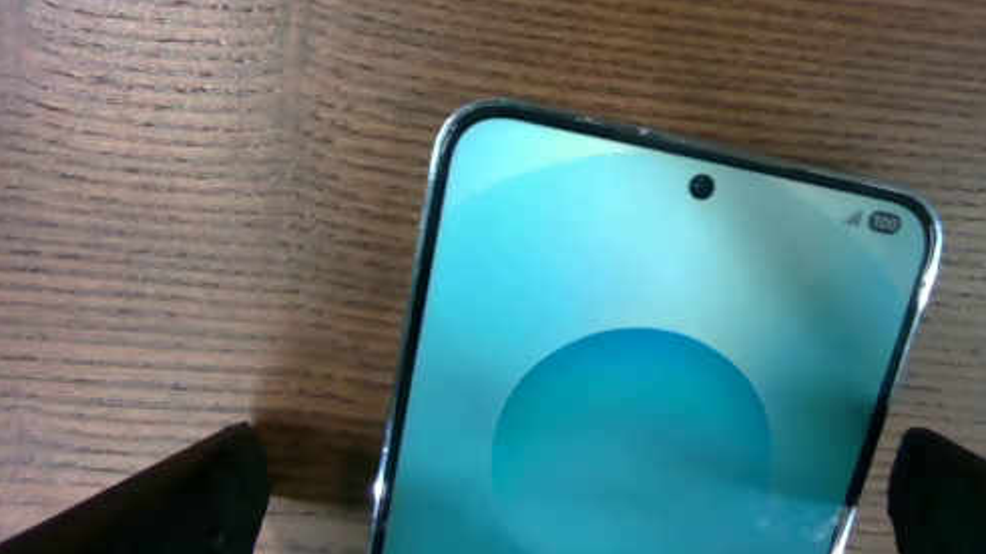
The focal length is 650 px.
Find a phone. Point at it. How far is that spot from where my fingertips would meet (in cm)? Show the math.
Where the fingertips would meet: pixel (582, 460), depth ≈ 9.5 cm
Phone: pixel (671, 290), depth ≈ 9.0 cm
Ahead = object depth − fingertip depth = 9.0 − 9.5 = -0.5 cm
Right of the fingertips ≈ 1.2 cm
Down from the fingertips ≈ -2.5 cm
Distance = √(ahead² + right² + down²) = √((-0.5)² + 1.2² + (-2.5)²) = 2.8 cm
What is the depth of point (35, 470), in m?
0.097
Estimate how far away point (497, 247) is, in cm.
8.8
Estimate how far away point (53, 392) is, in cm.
9.5
